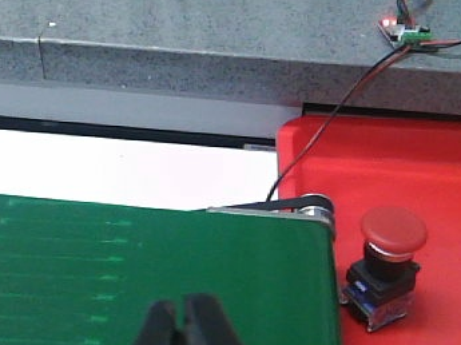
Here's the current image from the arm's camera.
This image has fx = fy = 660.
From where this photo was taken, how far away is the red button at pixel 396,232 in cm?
39.0 centimetres

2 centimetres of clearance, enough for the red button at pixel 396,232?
no

